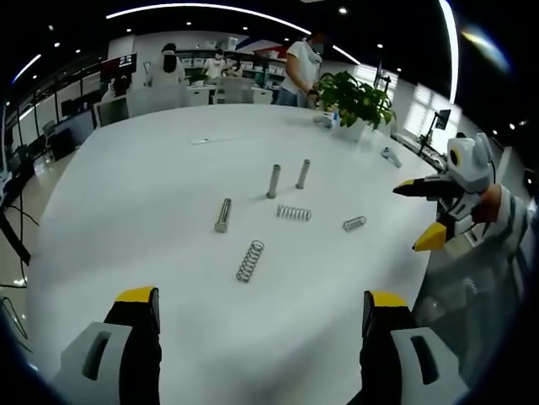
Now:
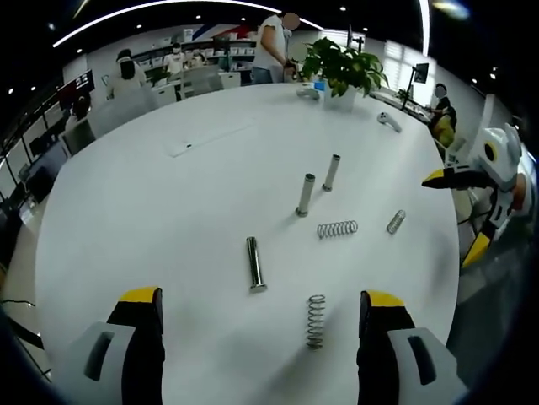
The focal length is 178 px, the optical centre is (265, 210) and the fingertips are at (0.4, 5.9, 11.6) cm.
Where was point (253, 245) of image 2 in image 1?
[227, 203]
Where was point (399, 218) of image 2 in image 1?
[359, 222]
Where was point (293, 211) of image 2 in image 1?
[265, 194]
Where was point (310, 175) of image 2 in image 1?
[277, 165]
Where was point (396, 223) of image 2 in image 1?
[354, 224]
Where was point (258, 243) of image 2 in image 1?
[232, 203]
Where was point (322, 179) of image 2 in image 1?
[296, 179]
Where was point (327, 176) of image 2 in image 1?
[299, 177]
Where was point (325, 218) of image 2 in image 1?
[288, 204]
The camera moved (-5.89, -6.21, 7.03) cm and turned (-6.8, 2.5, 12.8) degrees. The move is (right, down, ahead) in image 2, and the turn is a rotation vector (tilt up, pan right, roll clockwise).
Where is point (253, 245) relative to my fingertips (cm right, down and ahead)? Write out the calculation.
Same point in image 1: (227, 203)
Lens distortion: small
Without the rotation = (227, 203) rotated by (6.8, -2.5, -12.8) degrees = (215, 191)
Parallax in y = 191 - 245 = -54 px
Pixels from centre = 191 - 210 = -19 px
Depth = (focal length * move down - pixels from centre * move ahead) / parallax = (178 * (-6.21) - (-19) * 7.03) / (-54) = (-1105.38 - (-133.57)) / (-54) = -971.81 / (-54) = 18.0 cm
Right of the camera = (x - centre x) * depth / focal length = (253 - 265) * 18.0 / 178 = -1.2 cm
Down from the camera = (y - centre y) * depth / focal length = (245 - 210) * 18.0 / 178 = 3.5 cm
From the fingertips = (right, down, depth) - fingertips = (-1.2, 3.5, 18.0) - (0.4, 5.9, 11.6) = (-1.6, -2.4, 6.4) cm
Would the fingertips close on that exact spot? no
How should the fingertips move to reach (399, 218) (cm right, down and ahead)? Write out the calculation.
Same point in image 1: (359, 222)
Lens distortion: too large to triangulate
Depth ≈ 21.5 cm
Right of the camera ≈ 20.4 cm
Down from the camera ≈ 1.2 cm
From the fingertips = (right, down, depth) - fingertips = (20.4, 1.2, 21.5) - (0.4, 5.9, 11.6) = (20.0, -4.7, 9.9) cm
Would the fingertips close on that exact spot? no
